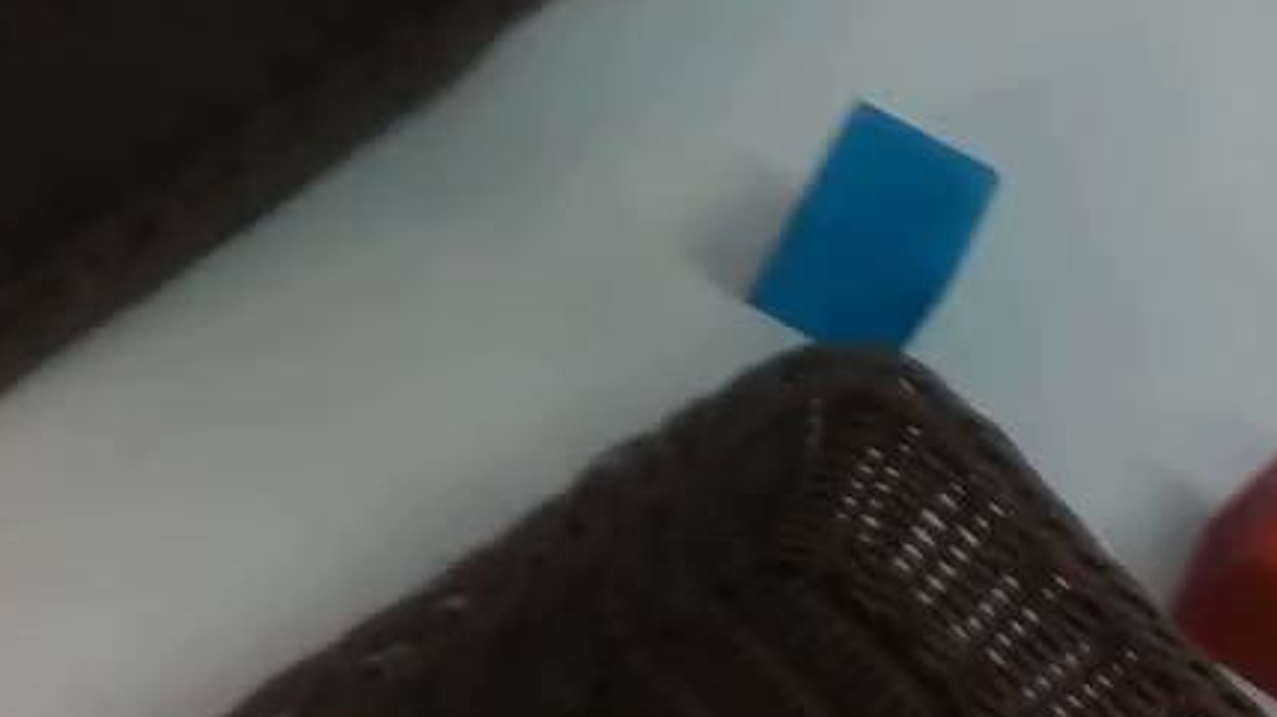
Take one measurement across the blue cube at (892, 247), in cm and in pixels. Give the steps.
Physical size: about 4.8 cm
Opposite edges: (799, 199), (952, 279)
Size in pixels = sqrt((952 - 799)^2 + (279 - 199)^2) = 173 px
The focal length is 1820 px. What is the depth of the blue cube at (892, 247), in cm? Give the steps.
Distance from the camera = focal length * physical size / size in pixels = 1820 * 4.8 / 173 = 50.5 cm
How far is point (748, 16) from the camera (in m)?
0.616
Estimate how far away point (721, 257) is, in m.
0.554
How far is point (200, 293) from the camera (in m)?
0.499
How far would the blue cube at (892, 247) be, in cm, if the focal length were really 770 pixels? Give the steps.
Distance from the camera = focal length * physical size / size in pixels = 770 * 4.8 / 173 = 21.4 cm
